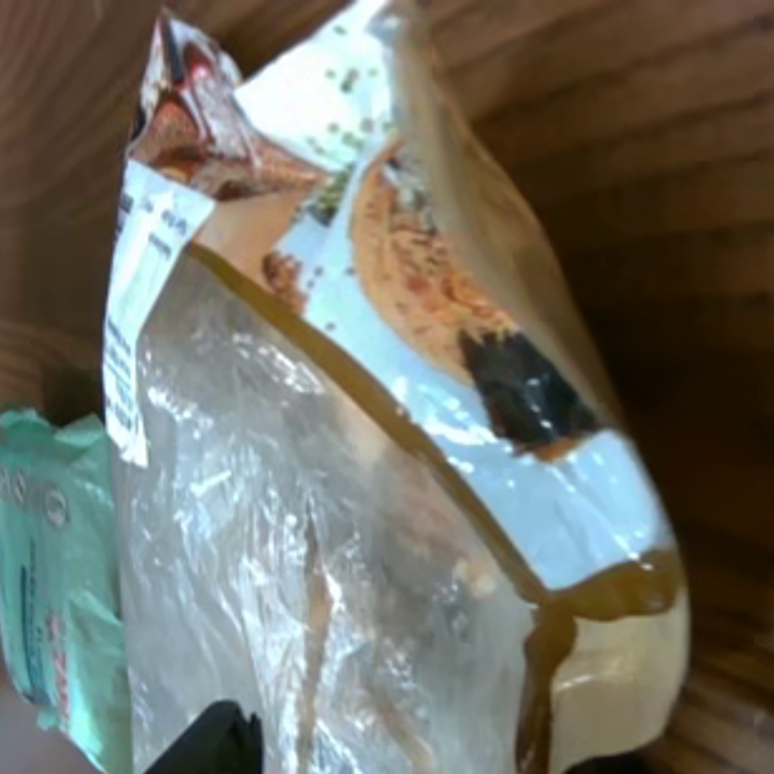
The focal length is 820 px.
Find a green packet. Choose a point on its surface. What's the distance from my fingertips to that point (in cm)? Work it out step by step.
Where the fingertips would meet: at (423, 748), depth ~ 9.5 cm
Green packet: at (61, 626), depth ~ 24.8 cm
Ahead = object depth - fingertip depth = 24.8 - 9.5 = 15.3 cm
Right of the fingertips ~ -11.1 cm
Down from the fingertips ~ 2.0 cm
Total distance = sqrt(ahead**2 + right**2 + down**2) = sqrt(15.3**2 + (-11.1)**2 + 2.0**2) = 19.0 cm
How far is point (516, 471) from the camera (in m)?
0.08
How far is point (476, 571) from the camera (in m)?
0.08
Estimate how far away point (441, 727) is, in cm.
8.7
